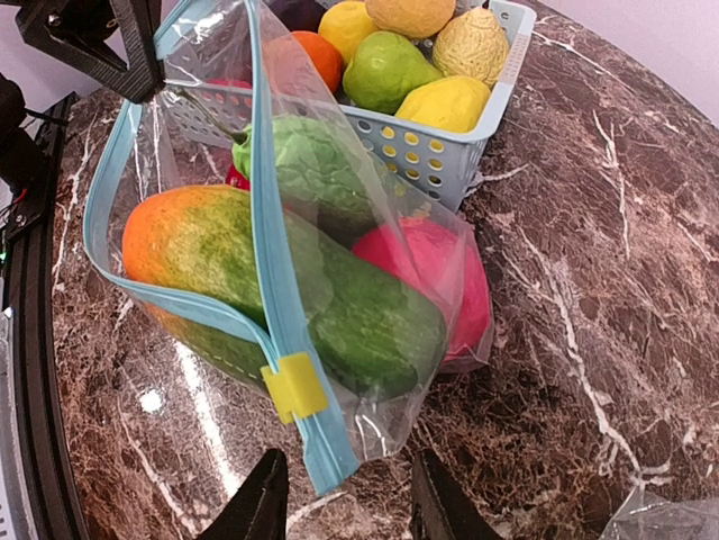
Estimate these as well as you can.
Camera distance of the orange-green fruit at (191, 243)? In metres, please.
0.101m.
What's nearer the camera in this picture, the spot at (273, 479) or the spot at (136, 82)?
The spot at (273, 479).
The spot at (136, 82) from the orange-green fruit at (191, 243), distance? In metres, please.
0.094m.
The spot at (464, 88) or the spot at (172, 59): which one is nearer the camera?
The spot at (172, 59).
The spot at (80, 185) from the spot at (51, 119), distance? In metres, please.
0.206m.
